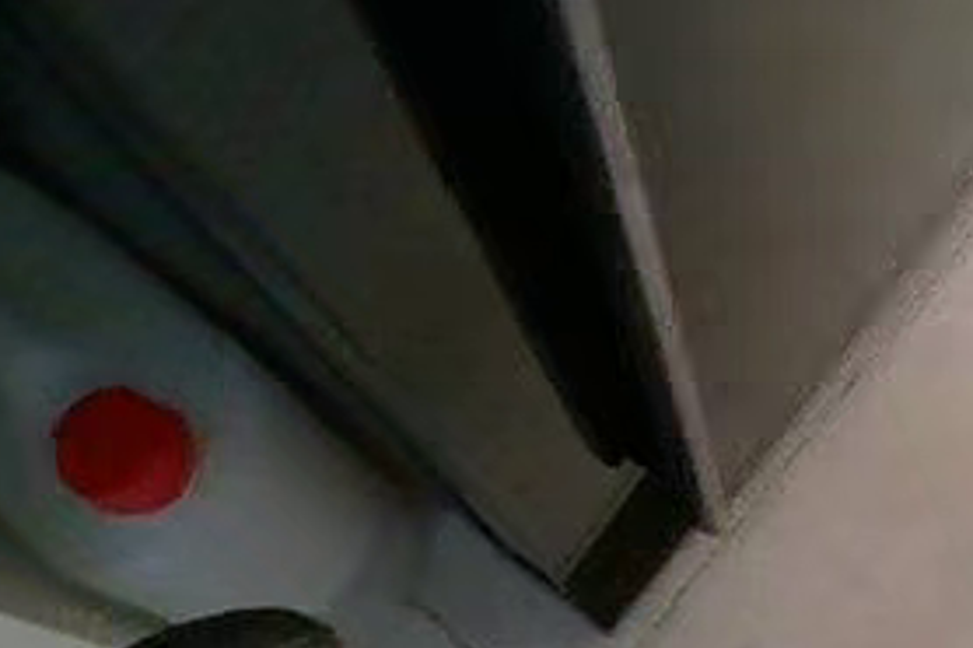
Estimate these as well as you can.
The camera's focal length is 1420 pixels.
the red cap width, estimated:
5 centimeters
